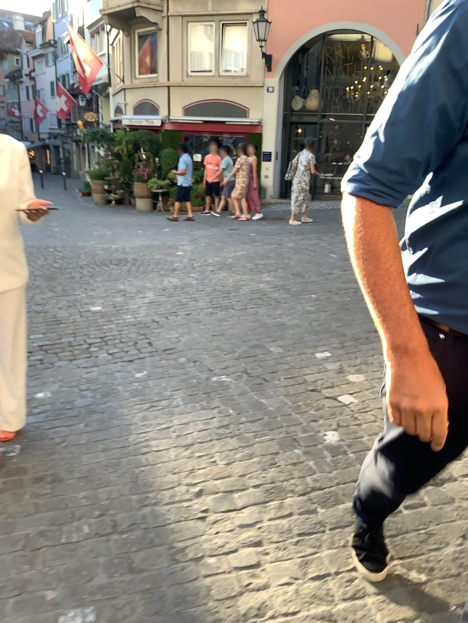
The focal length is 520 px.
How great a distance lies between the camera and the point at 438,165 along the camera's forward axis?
3.03 ft

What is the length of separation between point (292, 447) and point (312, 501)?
40 cm

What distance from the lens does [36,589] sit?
5.45 feet

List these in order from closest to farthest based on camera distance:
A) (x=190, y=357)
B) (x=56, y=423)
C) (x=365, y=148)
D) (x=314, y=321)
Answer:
1. (x=365, y=148)
2. (x=56, y=423)
3. (x=190, y=357)
4. (x=314, y=321)

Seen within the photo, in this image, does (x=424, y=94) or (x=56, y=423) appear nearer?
(x=424, y=94)

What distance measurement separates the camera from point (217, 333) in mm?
4090

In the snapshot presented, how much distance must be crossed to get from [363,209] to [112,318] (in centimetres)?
385

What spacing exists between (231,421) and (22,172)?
156 centimetres

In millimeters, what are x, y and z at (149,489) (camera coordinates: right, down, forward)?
(-346, 758, 2148)

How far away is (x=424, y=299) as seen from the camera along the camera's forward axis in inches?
40.2

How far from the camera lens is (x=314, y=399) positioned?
9.66ft

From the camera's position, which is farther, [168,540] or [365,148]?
[168,540]

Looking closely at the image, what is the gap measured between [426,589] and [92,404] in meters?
1.95

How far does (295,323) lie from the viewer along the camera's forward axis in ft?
14.1

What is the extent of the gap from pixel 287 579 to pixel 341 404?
4.36ft

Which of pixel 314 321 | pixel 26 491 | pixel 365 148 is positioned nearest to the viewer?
pixel 365 148

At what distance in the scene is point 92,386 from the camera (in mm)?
3184

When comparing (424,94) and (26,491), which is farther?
(26,491)

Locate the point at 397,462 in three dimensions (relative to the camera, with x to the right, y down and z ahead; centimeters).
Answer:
(38, 36, 120)

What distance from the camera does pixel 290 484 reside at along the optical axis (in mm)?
2174

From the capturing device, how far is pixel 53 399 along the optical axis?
3021 mm

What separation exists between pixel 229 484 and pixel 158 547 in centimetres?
44

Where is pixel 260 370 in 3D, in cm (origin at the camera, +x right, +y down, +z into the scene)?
(18, 42, 338)
